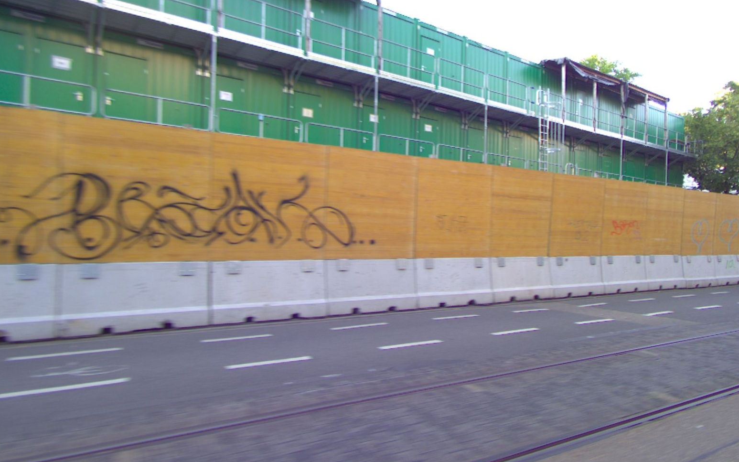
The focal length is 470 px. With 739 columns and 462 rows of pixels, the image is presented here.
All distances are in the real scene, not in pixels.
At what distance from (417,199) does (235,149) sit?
3767mm

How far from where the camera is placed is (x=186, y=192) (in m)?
7.50

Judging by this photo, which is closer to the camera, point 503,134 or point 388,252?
point 388,252

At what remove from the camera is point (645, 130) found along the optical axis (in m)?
26.7

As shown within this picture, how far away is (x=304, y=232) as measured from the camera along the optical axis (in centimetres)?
848

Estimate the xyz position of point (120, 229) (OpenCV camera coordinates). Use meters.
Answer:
(-3.67, -0.03, 7.09)

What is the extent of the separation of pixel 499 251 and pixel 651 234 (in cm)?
616

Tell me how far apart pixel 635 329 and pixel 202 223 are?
709 cm

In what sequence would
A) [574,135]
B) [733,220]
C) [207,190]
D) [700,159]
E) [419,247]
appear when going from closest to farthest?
[207,190] → [419,247] → [733,220] → [574,135] → [700,159]

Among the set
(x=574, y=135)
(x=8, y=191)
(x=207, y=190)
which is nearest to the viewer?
(x=8, y=191)

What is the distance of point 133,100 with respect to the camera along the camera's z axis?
38.6 feet

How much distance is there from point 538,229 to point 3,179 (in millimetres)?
10330

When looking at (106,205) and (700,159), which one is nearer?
(106,205)

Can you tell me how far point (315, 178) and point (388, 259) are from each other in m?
2.16

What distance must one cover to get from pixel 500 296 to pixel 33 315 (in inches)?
337

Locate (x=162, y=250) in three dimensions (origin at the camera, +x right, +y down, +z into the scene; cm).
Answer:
(-319, 29, 738)

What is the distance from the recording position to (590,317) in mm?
8361

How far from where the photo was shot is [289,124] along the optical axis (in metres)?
14.1

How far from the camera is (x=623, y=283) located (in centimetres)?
1286

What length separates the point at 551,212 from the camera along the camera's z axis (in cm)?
1166

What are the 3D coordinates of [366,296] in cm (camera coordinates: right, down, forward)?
(-5, 120, 898)

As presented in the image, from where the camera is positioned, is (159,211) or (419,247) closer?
(159,211)

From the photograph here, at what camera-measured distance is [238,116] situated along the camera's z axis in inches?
522
